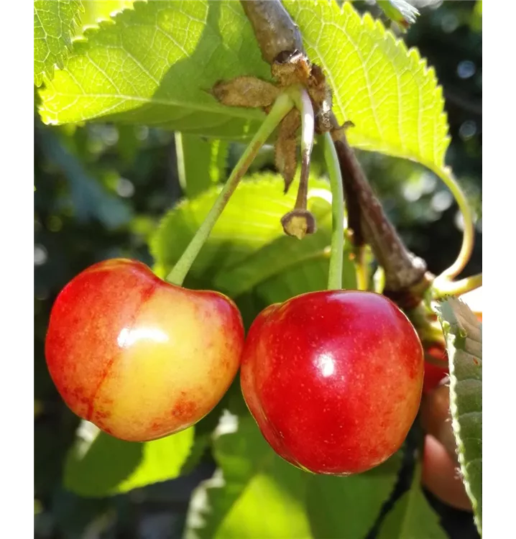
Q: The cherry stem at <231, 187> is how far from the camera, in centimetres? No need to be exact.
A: The camera is 11 centimetres from the cherry stem at <231, 187>.
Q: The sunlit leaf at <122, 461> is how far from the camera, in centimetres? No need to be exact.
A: The camera is 16 centimetres from the sunlit leaf at <122, 461>.
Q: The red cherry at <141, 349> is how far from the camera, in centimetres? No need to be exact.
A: The camera is 11 centimetres from the red cherry at <141, 349>.
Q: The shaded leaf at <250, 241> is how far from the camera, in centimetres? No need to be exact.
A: The camera is 16 centimetres from the shaded leaf at <250, 241>.
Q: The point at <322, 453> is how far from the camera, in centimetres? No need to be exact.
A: The camera is 11 centimetres from the point at <322, 453>.
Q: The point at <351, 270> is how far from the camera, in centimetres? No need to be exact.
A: The camera is 15 centimetres from the point at <351, 270>.
